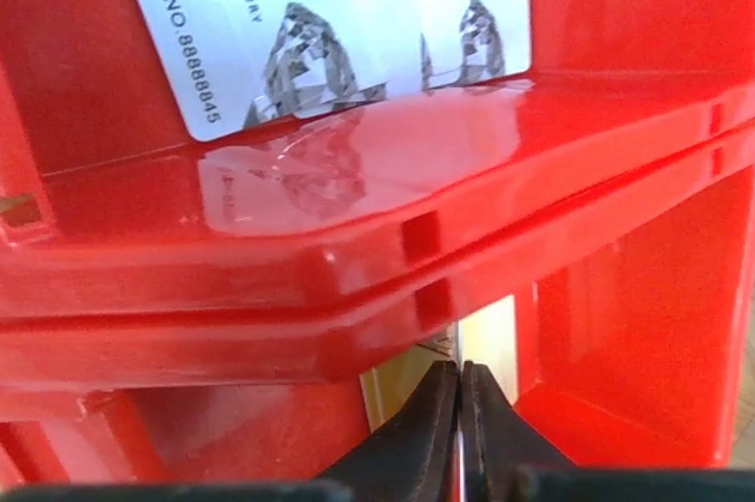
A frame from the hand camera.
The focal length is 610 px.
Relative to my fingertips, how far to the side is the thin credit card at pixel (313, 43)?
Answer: Maybe 28 millimetres to the left.
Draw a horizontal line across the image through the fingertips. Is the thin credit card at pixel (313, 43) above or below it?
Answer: In the image, the thin credit card at pixel (313, 43) is above the fingertips.
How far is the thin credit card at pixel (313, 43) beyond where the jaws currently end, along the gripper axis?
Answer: About 53 millimetres.
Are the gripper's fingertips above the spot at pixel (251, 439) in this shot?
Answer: Yes.
